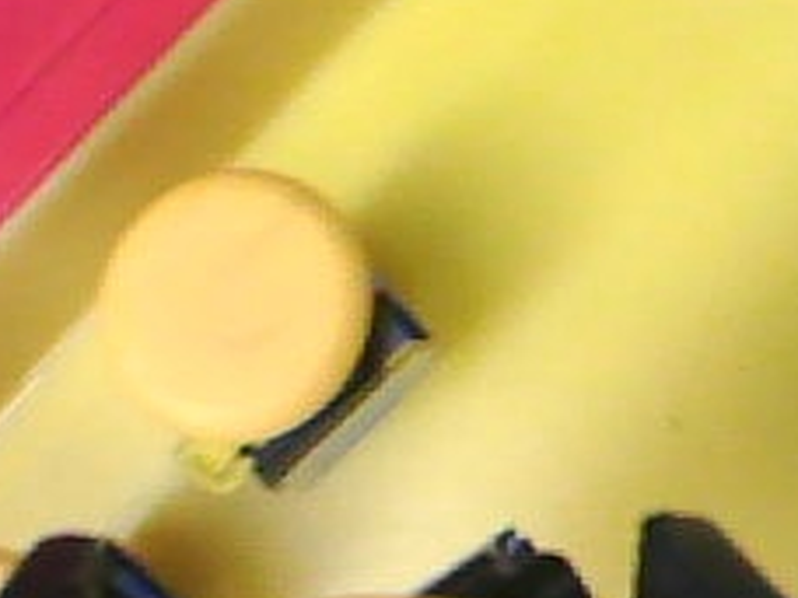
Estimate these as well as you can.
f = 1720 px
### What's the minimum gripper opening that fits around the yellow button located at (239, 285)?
I'd put it at 0.037 metres.

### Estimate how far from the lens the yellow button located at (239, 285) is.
The yellow button located at (239, 285) sits about 0.238 metres away.

